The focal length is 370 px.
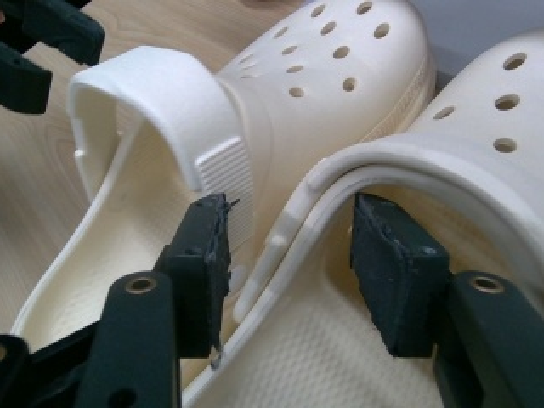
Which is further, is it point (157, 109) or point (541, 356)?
point (157, 109)

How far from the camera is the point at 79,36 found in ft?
0.601

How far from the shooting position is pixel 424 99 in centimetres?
19.6

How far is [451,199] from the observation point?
8.8 centimetres

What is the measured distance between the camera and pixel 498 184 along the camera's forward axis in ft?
0.269

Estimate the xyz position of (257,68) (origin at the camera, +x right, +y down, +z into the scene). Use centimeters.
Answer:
(-0.7, -6.2, 17.0)

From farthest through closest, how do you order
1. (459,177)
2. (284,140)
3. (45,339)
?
(45,339)
(284,140)
(459,177)

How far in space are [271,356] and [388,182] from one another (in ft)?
0.389

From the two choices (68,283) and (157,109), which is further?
(68,283)

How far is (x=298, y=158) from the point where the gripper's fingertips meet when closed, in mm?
37

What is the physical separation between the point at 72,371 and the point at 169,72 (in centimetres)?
7.6

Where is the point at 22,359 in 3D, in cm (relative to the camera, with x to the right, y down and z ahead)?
(-3.7, 2.3, 5.4)

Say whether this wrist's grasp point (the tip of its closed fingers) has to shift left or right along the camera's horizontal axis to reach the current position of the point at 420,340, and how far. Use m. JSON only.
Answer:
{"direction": "right", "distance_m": 0.026}

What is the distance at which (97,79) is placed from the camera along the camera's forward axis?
100 millimetres

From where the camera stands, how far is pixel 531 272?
0.233ft

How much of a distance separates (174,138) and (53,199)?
221 mm

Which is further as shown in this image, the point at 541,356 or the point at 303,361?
the point at 303,361

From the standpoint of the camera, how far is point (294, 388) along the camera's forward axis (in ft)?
0.536

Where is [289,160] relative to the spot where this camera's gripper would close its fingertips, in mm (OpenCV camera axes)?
(1, -22, 25)

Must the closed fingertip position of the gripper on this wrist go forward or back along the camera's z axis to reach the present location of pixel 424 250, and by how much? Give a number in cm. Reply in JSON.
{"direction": "back", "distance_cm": 3.9}

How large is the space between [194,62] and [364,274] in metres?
0.074

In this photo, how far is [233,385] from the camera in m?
0.170

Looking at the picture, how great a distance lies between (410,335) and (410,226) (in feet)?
0.077

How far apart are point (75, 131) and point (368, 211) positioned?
0.120m

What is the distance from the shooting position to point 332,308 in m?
0.174

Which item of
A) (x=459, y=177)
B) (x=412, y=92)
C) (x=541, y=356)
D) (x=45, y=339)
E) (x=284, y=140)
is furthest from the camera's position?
(x=412, y=92)

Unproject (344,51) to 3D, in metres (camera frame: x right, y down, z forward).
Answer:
(0.033, -0.070, 0.170)
